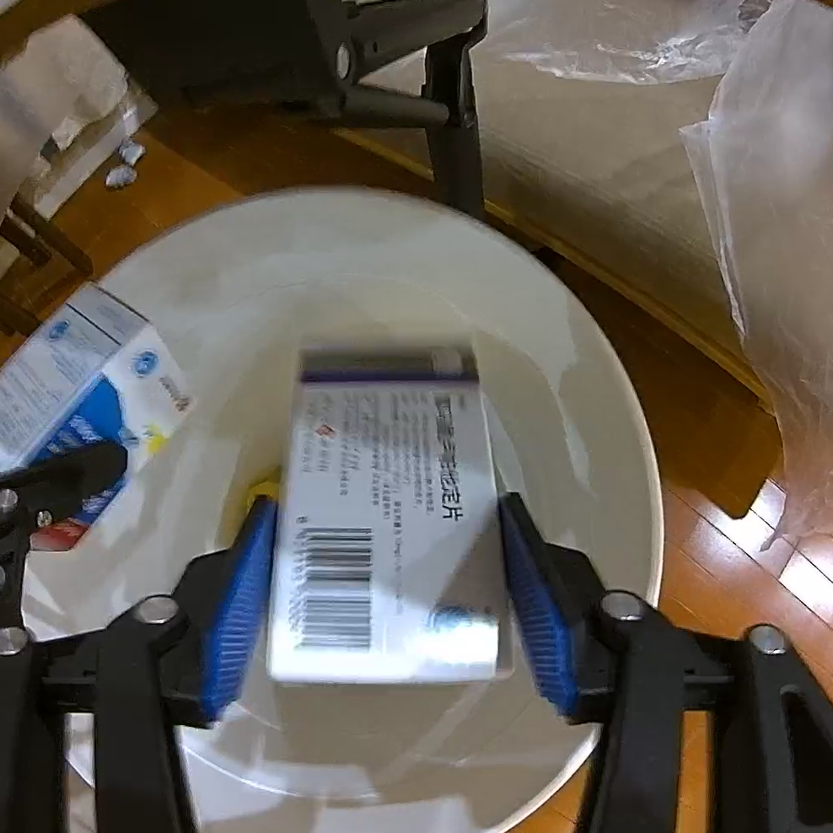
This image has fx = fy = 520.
Input: Before the grasp: does the purple-striped barcode box fit within a 4 inches grip aperture? (yes/no)
Output: yes
Input: what depth is the purple-striped barcode box at
[inches] Reply in plain English.
Output: It's roughly 4.4 inches from the lens.
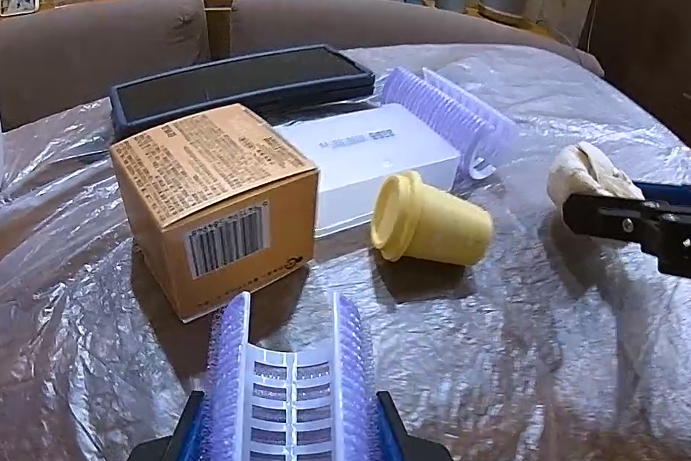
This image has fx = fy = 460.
Input: what depth is the white plastic box at pixel (372, 162) at
[inches] Reply in plain English.
Output: It's roughly 7.2 inches from the lens.
